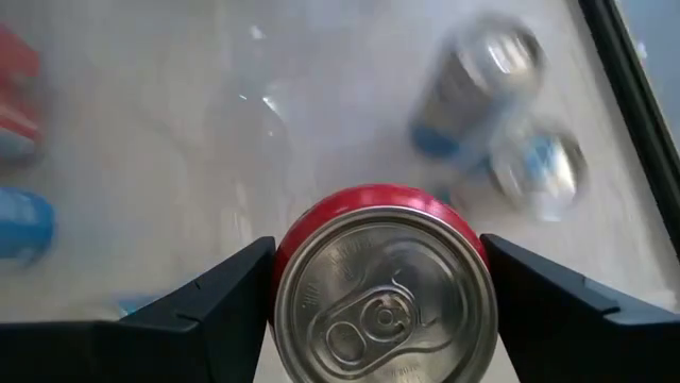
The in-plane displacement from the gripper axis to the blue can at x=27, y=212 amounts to 10 inches to the left and 2 inches down.
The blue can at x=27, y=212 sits 11 inches from the gripper's fingertips.
